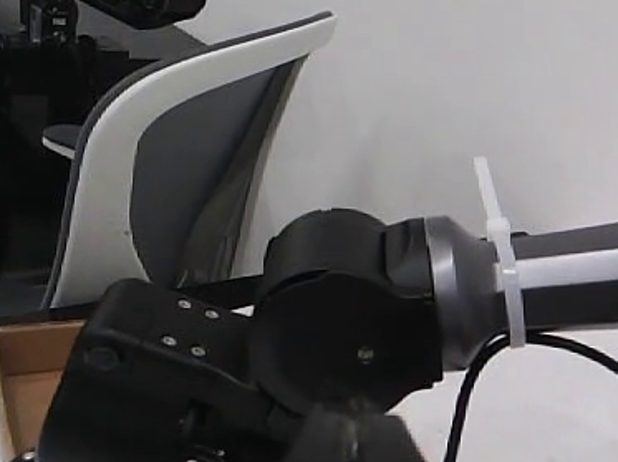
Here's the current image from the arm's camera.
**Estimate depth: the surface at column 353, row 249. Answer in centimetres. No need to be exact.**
31 cm

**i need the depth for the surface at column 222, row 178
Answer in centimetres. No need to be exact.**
105 cm

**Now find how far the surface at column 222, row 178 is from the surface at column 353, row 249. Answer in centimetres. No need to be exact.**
75 cm

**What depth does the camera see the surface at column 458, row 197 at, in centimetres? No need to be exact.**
115 cm

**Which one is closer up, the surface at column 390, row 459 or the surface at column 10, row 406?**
the surface at column 390, row 459

